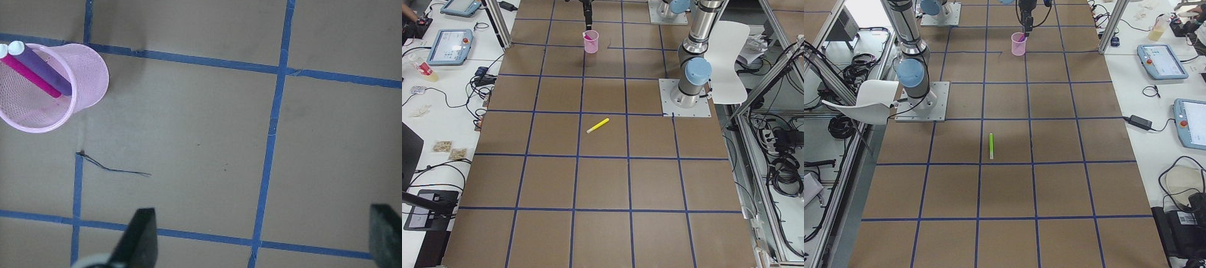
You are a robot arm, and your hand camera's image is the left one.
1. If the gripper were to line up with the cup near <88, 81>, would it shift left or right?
Left.
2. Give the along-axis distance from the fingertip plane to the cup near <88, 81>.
The cup near <88, 81>: 0.235 m.
